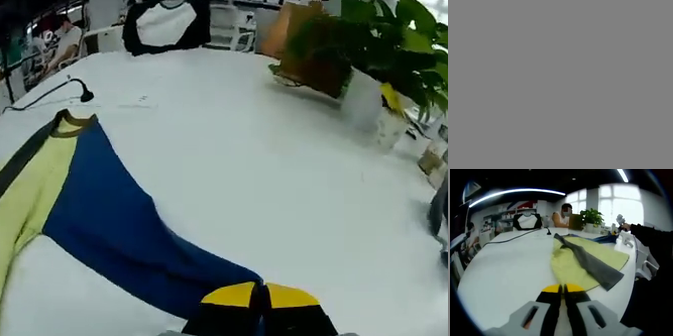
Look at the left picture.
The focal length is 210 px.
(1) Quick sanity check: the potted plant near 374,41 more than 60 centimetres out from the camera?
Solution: no
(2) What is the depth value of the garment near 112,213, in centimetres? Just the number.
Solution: 20.9
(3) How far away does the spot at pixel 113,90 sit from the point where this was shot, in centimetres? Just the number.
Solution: 46.9
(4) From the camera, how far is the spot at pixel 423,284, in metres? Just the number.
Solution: 0.148
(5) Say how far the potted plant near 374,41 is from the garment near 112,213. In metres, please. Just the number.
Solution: 0.528
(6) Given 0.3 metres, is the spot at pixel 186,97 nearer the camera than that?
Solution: no
